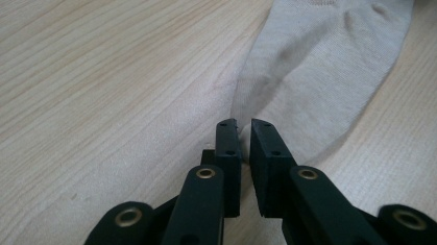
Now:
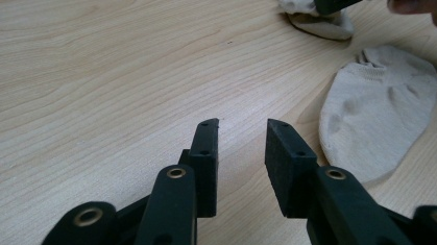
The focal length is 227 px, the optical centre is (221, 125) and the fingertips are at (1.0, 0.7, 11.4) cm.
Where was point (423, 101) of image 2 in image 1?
[394, 23]
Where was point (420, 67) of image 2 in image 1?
out of view
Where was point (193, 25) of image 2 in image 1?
out of view
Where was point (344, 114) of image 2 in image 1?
[278, 65]
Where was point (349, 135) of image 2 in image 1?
[283, 95]
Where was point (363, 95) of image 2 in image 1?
[307, 32]
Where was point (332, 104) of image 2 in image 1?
[257, 61]
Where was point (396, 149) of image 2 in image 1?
[350, 103]
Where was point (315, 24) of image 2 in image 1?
out of view
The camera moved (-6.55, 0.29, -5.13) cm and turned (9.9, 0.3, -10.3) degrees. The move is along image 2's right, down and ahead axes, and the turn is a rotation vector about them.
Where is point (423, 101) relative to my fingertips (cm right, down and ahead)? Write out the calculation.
Same point in image 1: (394, 23)
Lens distortion: small
Corrected for the turn = (394, 23) rotated by (-9.9, -0.3, 10.3) degrees = (395, 97)
Disparity in x = 395 − 423 = -28 px
Pixels from centre = 395 − 221 = 174 px
Depth = (focal length × move right − pixels from centre × move ahead) ÷ disparity = (227 × (-6.55) − 174 × (-5.13)) ÷ (-28) = (-1486.85 − (-892.62)) ÷ (-28) = -594.23 ÷ (-28) = 21.2 cm
Right of the camera ≈ 19.1 cm
Down from the camera ≈ -2.2 cm
Offset = (right, down, depth) − fingertips = (19.1, -2.2, 21.2) − (1.0, 0.7, 11.4) = (18.1, -2.9, 9.8) cm
Between the fingers? no
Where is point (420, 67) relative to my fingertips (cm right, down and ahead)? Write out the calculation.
Same point in image 1: out of view, so can't triangulate
Estimated depth ≈ 22.8 cm
Right of the camera ≈ 20.3 cm
Down from the camera ≈ -5.9 cm
Offset = (right, down, depth) − fingertips = (20.3, -5.9, 22.8) − (1.0, 0.7, 11.4) = (19.3, -6.6, 11.4) cm
Between the fingers? no
